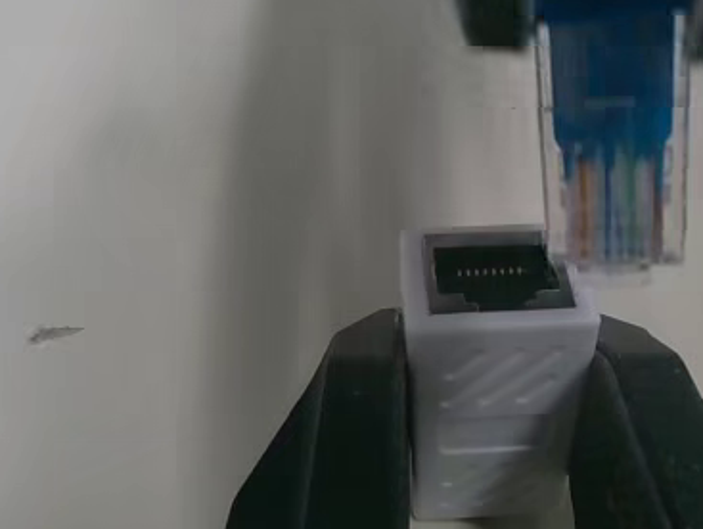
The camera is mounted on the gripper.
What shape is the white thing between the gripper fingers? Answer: It is a rectangular block with an opening in its top.
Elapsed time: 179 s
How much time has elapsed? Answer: 179 seconds
Need depth of the point at <374, 451> from the camera. Give it in cm. Digits only. Answer: 6.7
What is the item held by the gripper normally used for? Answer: Joining network cables
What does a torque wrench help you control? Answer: It helps you control how tightly a bolt or nut is fastened.
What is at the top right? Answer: A clear plug on a blue cable
